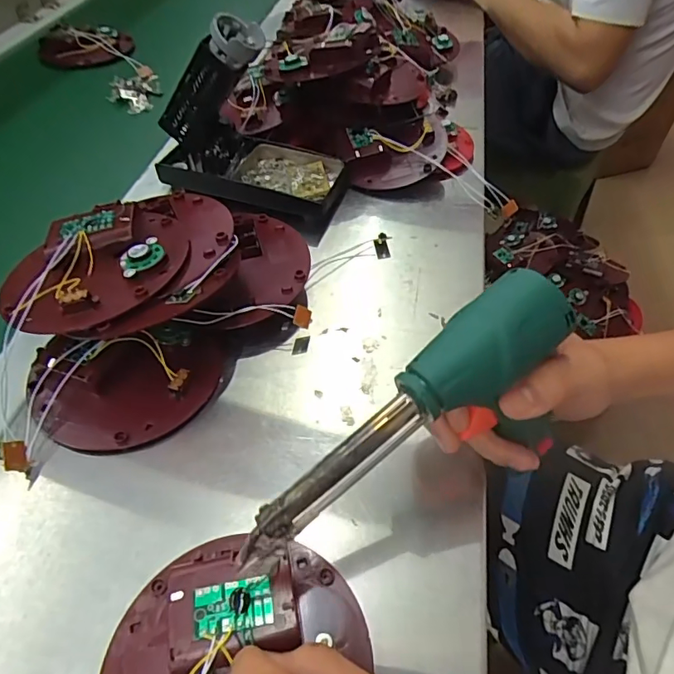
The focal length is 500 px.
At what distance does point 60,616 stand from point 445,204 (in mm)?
431

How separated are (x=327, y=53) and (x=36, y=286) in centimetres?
33.7

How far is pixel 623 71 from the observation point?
2.787ft

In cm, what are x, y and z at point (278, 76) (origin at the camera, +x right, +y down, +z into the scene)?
(-5.6, -25.3, 48.7)

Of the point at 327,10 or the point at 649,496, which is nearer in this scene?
the point at 649,496

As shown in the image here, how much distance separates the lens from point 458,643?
0.52 m

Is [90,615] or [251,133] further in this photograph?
[251,133]

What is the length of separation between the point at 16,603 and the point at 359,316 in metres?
0.27

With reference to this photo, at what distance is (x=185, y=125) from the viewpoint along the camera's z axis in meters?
0.46

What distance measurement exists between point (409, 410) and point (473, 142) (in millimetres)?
427

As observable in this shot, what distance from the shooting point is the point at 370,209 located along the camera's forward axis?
1.574ft

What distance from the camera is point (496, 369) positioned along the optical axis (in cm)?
23.2

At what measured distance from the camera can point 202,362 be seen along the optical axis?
351mm

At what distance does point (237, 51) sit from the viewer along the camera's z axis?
1.257 ft

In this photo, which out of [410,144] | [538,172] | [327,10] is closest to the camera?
[410,144]

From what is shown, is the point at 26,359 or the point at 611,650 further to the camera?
the point at 611,650

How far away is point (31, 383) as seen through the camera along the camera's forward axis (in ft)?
1.10

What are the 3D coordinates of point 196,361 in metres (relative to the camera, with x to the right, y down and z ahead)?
(-0.097, 0.017, 0.350)

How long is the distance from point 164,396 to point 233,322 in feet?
0.22

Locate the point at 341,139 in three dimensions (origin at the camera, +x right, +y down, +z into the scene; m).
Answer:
(0.005, -0.198, 0.502)

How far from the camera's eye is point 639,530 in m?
0.41

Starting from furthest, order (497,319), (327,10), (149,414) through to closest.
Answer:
(327,10) > (149,414) > (497,319)

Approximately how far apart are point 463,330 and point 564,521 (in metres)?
0.29
